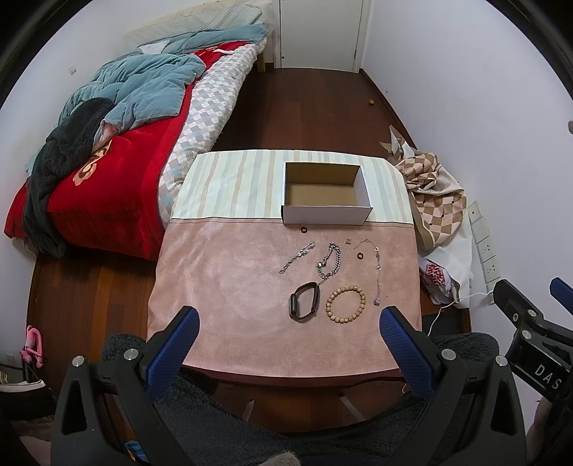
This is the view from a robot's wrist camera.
Query: From the camera's point of view, which is nearer: the spot at [168, 175] or the spot at [255, 131]? Reply in plain English.
Result: Comparing the spot at [168, 175] and the spot at [255, 131], the smaller distance from the camera belongs to the spot at [168, 175].
Query: From the camera's point of view, which is nearer: the spot at [421, 139] or the spot at [462, 294]? Reply in plain English.
Result: Comparing the spot at [421, 139] and the spot at [462, 294], the smaller distance from the camera belongs to the spot at [462, 294].
Query: From the camera's point of view, which is nearer: the spot at [342, 68] or the spot at [231, 366]? Reply in plain English.
Result: Comparing the spot at [342, 68] and the spot at [231, 366], the smaller distance from the camera belongs to the spot at [231, 366].
Query: how far away is the spot at [146, 160] from the camera in this shot
I need it in cm. Reply in plain English.
Result: By my estimate, the spot at [146, 160] is 48.8 centimeters from the camera.
Query: Not the pixel distance, the real one: how far is the spot at [421, 139] from the spot at [255, 131]? I need it in cm. Reply in plain English.
Result: The straight-line distance between the spot at [421, 139] and the spot at [255, 131] is 105.8 centimeters.
Query: Measure the spot at [231, 366] to the spot at [146, 160], straight line. I need it in cm. Reply in plain English.
Result: The real-world distance between the spot at [231, 366] and the spot at [146, 160] is approximately 56.0 centimeters.
